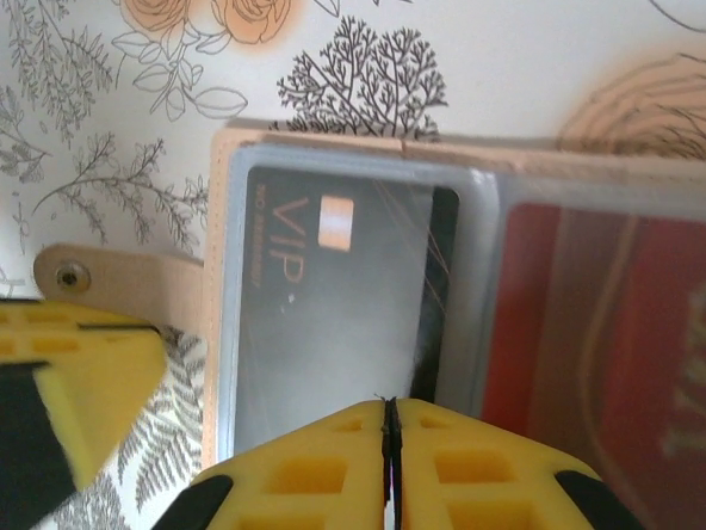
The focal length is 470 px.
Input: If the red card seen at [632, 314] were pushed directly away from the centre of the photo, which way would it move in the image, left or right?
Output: right
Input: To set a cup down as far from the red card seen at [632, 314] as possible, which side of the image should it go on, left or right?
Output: left
